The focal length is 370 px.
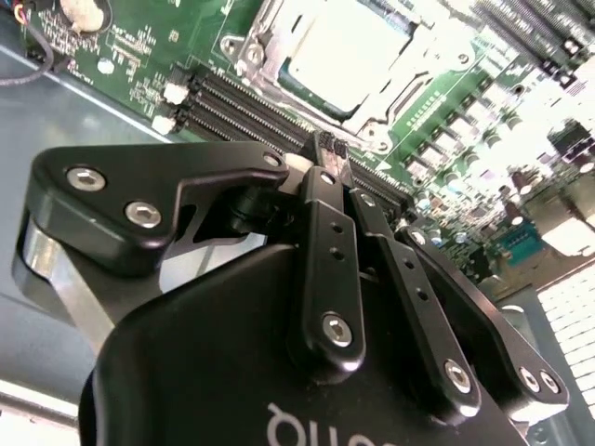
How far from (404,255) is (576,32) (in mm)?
134

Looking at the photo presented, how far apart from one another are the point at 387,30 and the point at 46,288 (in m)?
0.16

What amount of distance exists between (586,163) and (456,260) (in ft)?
0.32

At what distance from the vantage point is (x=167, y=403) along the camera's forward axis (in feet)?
0.17

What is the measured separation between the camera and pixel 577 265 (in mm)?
198

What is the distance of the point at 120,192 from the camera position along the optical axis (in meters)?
0.08

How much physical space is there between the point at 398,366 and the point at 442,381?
1.0cm

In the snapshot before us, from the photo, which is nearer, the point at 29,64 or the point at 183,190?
the point at 183,190

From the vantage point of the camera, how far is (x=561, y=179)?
204mm

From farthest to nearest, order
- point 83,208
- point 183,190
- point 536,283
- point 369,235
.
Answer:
point 536,283 → point 369,235 → point 183,190 → point 83,208

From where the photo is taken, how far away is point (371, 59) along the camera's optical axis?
0.17 metres

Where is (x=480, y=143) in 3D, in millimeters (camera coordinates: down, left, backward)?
(-42, -99, -197)

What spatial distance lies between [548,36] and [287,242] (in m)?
0.15

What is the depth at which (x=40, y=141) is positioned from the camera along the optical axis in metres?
0.17

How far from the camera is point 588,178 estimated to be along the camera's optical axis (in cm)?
19.6

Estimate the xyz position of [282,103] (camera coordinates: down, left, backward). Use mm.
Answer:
(-62, 7, -192)

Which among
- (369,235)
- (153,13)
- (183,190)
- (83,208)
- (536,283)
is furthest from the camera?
(536,283)

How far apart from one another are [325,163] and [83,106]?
0.14 metres

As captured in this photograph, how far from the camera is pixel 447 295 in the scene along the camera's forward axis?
0.372 feet

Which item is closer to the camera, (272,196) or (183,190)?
(183,190)

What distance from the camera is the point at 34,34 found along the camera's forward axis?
172 millimetres

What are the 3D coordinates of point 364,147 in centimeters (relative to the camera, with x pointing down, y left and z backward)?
(-4.1, -3.9, -20.5)

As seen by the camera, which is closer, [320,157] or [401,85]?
[320,157]
